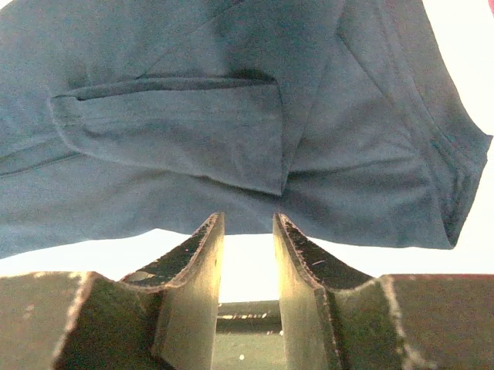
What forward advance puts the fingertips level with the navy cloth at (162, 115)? About 0.100 meters.
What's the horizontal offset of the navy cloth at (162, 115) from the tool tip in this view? Left 0.063 meters.
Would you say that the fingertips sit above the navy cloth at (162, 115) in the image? No.
